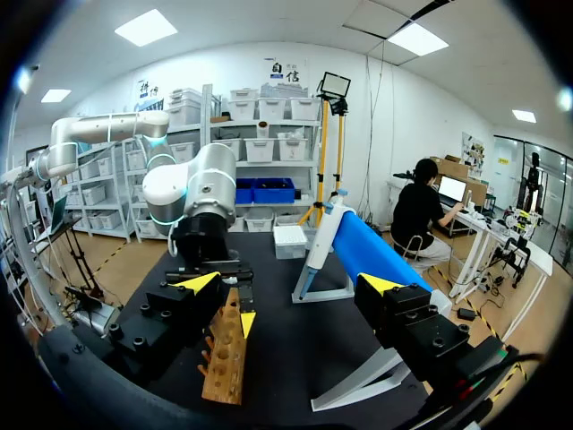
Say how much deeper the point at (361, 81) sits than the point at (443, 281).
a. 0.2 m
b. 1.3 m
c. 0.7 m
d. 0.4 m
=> c. 0.7 m
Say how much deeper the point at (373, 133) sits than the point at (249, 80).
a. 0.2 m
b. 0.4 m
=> b. 0.4 m
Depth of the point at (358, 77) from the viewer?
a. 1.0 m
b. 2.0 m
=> b. 2.0 m
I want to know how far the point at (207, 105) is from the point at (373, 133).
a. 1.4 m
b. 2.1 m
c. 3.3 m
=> b. 2.1 m
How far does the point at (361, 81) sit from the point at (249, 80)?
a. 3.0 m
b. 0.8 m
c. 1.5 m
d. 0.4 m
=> c. 1.5 m
